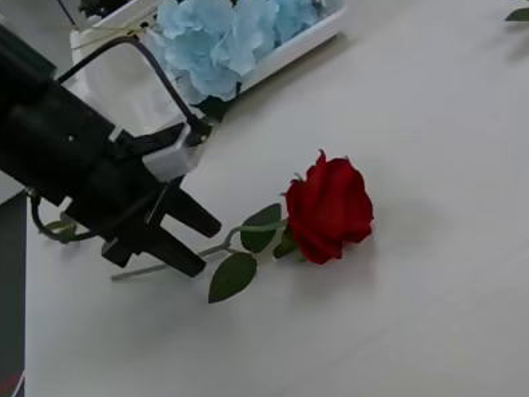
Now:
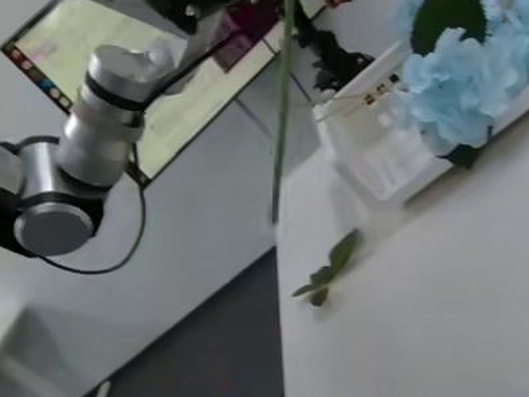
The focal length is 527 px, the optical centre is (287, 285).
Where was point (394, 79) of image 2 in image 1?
[155, 19]
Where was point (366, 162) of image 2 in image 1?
[126, 100]
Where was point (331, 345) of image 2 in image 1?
[77, 283]
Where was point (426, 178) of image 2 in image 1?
hidden
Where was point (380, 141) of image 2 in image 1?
[142, 80]
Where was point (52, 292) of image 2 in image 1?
out of view
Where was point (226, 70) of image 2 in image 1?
out of view
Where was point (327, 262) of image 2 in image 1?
hidden
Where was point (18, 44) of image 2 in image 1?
out of view
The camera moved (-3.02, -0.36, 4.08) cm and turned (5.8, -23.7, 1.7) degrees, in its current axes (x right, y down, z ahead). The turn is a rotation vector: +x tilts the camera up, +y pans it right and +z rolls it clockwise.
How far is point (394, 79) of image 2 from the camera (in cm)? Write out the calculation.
Same point in image 1: (155, 19)
Lens distortion: small
With the camera's turn undone = (155, 19) rotated by (-5.8, 23.7, -1.7) degrees = (371, 88)
Shift in x = 371 - 394 = -23 px
Pixels from centre = 371 - 287 = 84 px
Depth = (focal length * move right - pixels from centre * move ahead) / shift = (527 * (-3.02) - 84 * 4.08) / (-23) = (-1591.54 - 342.72) / (-23) = -1934.26 / (-23) = 84.1 cm
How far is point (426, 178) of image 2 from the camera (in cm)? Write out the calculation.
Same point in image 1: hidden, so can't triangulate
Estimated depth ~ 66.2 cm
